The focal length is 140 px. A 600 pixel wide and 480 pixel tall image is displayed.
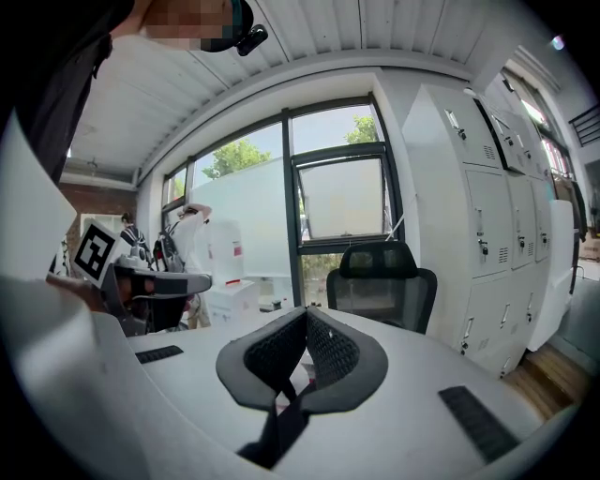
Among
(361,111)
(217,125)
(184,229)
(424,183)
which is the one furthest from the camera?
(217,125)

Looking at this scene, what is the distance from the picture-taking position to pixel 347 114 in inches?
45.69

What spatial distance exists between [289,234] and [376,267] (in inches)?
31.56

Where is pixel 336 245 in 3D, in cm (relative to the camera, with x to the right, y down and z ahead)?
(26.5, 5.5, 116.6)

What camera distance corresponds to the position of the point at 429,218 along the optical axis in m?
0.616

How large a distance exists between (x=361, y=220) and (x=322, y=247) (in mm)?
485

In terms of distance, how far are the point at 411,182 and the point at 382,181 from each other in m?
0.434

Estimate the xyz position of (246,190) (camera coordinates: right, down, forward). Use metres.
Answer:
(-0.648, -0.533, 1.466)

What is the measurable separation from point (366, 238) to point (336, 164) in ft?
2.442

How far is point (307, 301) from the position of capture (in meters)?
1.332

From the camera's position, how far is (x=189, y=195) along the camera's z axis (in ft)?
5.763

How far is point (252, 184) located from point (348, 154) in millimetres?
1018

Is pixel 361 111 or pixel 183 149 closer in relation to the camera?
pixel 361 111

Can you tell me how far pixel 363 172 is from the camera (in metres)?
1.200

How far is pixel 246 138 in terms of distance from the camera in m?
1.477

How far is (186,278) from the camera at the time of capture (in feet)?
0.488

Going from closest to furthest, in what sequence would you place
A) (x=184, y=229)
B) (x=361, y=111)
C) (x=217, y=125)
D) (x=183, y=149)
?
(x=184, y=229) → (x=361, y=111) → (x=217, y=125) → (x=183, y=149)

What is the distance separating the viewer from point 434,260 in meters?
0.590

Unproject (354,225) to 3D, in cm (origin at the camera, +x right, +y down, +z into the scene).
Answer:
(49.8, -13.0, 134.9)

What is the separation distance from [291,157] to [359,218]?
0.890 meters

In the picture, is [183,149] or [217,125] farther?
[183,149]

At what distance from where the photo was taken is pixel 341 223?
4.499ft

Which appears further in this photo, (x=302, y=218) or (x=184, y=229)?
(x=302, y=218)
